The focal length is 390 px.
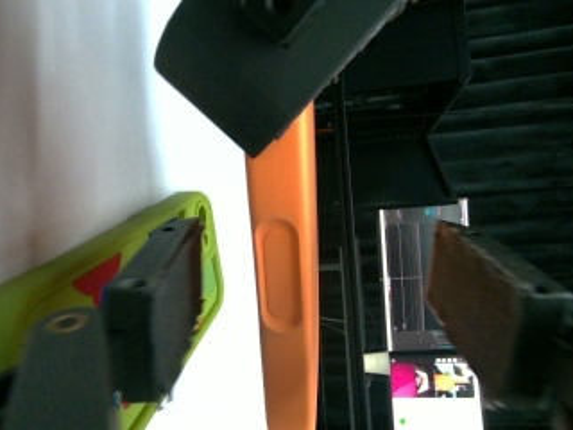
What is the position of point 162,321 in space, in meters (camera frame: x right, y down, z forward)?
(-0.022, 0.019, 0.068)

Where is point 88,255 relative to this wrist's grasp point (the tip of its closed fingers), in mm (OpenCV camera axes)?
(-72, 7, 14)

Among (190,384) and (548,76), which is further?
(548,76)

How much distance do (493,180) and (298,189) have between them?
212.3cm

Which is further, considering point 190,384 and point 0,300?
point 190,384

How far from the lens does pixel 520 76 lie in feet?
6.252

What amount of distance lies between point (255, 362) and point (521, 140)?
6.599 feet

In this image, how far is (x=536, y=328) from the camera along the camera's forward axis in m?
0.070

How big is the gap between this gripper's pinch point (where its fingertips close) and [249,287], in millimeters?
250

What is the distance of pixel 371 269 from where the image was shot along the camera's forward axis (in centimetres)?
143.9

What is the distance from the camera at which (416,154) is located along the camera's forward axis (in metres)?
1.581

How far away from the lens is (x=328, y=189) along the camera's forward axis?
1.445 m

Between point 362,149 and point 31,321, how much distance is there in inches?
62.86

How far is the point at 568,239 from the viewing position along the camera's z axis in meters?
1.923

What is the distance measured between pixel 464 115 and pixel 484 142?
16.4 centimetres

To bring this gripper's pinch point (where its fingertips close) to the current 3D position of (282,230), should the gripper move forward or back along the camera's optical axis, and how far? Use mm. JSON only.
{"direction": "back", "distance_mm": 41}

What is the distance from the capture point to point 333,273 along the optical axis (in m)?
1.507

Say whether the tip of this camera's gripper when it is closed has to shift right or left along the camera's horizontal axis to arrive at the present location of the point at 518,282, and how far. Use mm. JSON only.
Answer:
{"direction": "right", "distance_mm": 37}

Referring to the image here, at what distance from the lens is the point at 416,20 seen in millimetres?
1367

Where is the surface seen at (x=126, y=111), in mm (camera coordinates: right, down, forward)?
(-72, -46, 172)

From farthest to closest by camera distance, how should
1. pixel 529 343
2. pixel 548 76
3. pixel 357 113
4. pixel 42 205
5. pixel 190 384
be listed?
pixel 548 76 → pixel 357 113 → pixel 190 384 → pixel 42 205 → pixel 529 343

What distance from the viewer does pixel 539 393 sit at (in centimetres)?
7.3

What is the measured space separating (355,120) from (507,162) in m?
0.850

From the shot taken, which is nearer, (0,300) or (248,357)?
(0,300)

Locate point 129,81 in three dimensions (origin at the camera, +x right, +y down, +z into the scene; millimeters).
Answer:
(-72, -61, 177)

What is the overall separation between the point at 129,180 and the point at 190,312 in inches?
4.17

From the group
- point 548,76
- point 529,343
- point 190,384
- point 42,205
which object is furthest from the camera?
point 548,76
